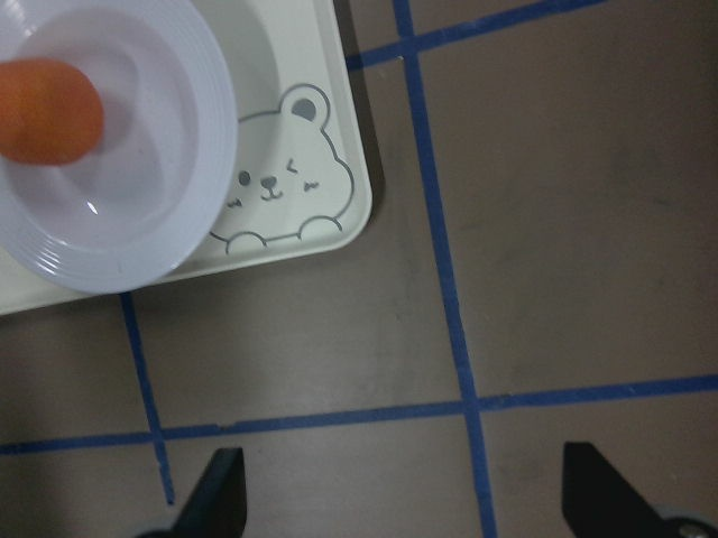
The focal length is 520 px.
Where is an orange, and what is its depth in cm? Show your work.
Position in the image: (46, 113)
Endpoints: (52, 58), (52, 165)
Span in pixels = 165 − 58 = 107 px
Real span ≈ 6.9 cm
Distance = focal length × real span ÷ span in pixels = 520 × 6.9 ÷ 107 = 33.5 cm
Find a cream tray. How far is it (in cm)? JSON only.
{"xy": [314, 133], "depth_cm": 35.3}
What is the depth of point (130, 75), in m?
0.362
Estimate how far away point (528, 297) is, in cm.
34.6
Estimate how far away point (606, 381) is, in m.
0.346
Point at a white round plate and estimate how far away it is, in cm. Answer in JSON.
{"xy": [158, 202], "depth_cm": 37.2}
